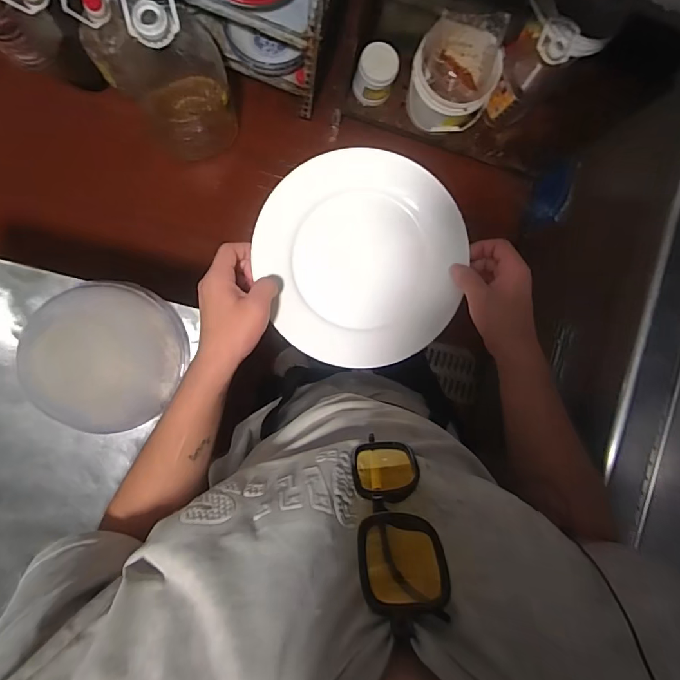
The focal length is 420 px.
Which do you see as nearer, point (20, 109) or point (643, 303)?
point (643, 303)

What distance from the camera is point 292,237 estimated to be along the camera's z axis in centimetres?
49.0

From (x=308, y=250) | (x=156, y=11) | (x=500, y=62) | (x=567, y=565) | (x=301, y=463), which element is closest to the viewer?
(x=567, y=565)

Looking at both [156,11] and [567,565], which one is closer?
[567,565]

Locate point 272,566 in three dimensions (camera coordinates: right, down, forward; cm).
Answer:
(-3.7, 12.4, 23.0)

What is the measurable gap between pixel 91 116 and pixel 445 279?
1.590 meters

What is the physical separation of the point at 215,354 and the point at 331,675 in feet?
0.975

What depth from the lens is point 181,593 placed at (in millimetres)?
232

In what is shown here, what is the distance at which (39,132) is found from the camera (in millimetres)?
1459

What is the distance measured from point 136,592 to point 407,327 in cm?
36.8

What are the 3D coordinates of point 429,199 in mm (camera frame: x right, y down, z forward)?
(103, -162, 484)

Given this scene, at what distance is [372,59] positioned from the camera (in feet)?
3.998

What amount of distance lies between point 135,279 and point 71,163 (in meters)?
0.472

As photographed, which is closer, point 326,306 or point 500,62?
point 326,306

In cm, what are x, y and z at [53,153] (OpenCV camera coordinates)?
(-103.1, -67.2, 151.1)

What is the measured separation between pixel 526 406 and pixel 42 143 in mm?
1785

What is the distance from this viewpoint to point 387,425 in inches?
15.07

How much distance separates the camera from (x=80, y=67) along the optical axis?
1.305 m

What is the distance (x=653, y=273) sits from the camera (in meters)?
0.758

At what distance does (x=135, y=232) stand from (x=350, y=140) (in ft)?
2.875

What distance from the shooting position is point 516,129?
4.467 ft

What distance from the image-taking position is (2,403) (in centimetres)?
62.1

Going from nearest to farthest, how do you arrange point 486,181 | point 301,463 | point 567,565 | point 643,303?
1. point 567,565
2. point 301,463
3. point 643,303
4. point 486,181
